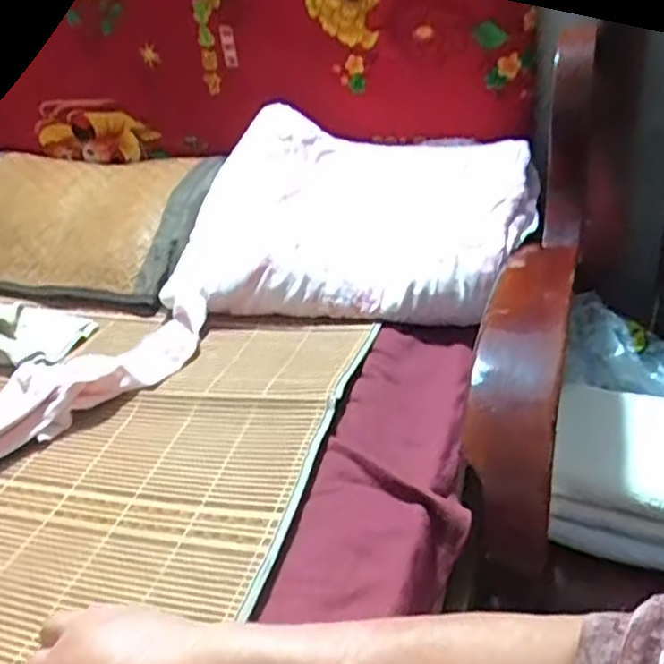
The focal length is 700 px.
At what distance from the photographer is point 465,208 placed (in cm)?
92.5

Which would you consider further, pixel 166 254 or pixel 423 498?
pixel 166 254

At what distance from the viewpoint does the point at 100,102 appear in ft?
4.00

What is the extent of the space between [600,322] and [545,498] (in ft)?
1.35

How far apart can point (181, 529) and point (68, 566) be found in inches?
3.76

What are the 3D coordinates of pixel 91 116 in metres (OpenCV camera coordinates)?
(-0.422, -0.378, 1.235)

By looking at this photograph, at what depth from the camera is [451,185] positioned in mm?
989

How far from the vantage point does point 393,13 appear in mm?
1023

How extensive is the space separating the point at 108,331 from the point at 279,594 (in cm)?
52.1

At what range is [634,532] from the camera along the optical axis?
2.090ft

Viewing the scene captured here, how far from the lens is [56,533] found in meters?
0.61

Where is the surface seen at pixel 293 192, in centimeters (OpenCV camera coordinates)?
(-5.1, -18.6, 94.1)

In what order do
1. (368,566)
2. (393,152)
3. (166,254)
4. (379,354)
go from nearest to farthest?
1. (368,566)
2. (379,354)
3. (166,254)
4. (393,152)

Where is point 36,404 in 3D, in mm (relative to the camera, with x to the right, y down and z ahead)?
(-309, 76, 735)

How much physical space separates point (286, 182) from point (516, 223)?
0.32 m

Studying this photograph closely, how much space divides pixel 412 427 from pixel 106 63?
2.872 feet

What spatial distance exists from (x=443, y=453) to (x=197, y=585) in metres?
0.26

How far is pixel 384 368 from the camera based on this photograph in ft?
2.49

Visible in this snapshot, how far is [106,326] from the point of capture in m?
0.94

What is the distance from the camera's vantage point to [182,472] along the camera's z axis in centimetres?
65.1

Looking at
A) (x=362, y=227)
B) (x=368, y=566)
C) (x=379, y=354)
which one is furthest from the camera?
(x=362, y=227)

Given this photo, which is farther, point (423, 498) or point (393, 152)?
point (393, 152)

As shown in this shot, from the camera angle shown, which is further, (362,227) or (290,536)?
(362,227)
